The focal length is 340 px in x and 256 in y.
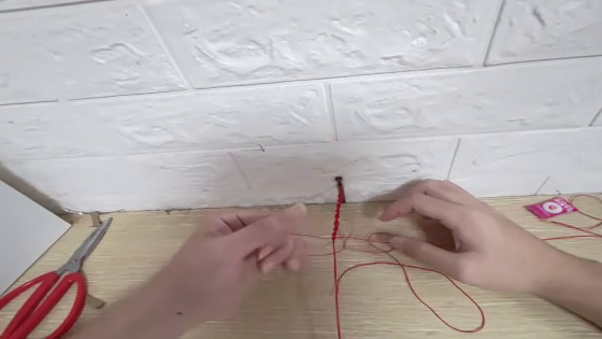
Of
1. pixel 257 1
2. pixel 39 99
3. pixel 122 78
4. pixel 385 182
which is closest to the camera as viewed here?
pixel 257 1

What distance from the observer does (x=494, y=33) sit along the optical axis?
0.653ft

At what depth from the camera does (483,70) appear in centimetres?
22.2

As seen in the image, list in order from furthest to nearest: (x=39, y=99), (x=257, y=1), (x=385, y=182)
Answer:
(x=385, y=182), (x=39, y=99), (x=257, y=1)

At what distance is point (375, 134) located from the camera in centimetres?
27.8

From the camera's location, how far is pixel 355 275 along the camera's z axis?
301 millimetres

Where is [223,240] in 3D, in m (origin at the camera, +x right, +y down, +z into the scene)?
(-0.048, 0.059, 0.212)

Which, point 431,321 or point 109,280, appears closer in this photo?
point 431,321

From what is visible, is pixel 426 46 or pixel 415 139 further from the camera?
pixel 415 139

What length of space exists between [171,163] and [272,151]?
0.327ft

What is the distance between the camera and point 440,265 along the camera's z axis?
10.05 inches

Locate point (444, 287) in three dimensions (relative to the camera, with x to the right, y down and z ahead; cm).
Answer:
(12.1, 13.2, 27.9)

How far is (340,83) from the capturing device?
0.24 metres

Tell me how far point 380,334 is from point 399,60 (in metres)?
0.27

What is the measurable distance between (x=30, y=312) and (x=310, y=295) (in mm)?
258

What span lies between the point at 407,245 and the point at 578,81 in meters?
0.20

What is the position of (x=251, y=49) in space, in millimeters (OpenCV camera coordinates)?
(-31, -100, 215)

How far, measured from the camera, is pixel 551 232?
302 millimetres

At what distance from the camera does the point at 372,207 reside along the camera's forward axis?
0.36m

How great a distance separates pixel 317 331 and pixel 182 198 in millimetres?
223

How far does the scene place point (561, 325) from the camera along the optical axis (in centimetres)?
24.4

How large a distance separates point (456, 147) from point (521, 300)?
0.567 feet

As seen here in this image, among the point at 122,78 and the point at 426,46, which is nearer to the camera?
the point at 426,46
